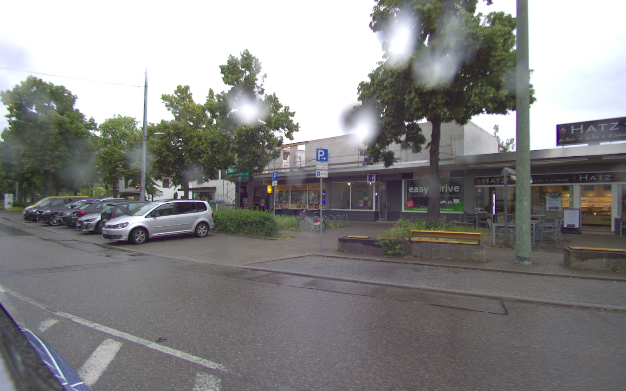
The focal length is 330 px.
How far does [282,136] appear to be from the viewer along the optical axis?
2289cm

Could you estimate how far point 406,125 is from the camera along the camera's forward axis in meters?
14.2

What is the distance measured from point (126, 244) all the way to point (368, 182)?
49.1 ft

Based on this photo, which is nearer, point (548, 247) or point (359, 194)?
point (548, 247)

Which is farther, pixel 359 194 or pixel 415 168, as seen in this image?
pixel 359 194

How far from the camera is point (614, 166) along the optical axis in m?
14.8

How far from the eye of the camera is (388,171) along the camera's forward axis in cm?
2119

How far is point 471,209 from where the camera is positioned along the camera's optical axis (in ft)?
61.0

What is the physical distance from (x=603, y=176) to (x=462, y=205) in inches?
249

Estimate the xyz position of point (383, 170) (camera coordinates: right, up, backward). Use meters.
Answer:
(4.96, 1.53, -21.31)

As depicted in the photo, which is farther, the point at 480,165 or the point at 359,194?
the point at 359,194

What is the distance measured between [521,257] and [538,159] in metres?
9.28

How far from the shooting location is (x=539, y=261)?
830 cm

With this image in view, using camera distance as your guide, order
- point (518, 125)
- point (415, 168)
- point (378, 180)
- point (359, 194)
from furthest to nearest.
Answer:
point (359, 194), point (378, 180), point (415, 168), point (518, 125)

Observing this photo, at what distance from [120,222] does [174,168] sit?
14.8 m

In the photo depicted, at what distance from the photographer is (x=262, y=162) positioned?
20.6 metres

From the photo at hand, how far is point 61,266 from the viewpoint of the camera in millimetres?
7564

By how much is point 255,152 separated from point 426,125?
421 inches

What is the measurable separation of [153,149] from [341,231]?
54.0 ft

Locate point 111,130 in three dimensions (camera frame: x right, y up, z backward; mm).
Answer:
(-23434, 7382, -38815)

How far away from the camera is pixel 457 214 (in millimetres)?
19157

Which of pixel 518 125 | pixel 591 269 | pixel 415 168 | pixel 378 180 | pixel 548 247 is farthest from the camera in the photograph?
pixel 378 180

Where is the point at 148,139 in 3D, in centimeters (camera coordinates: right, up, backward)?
(-1254, 420, -2561)
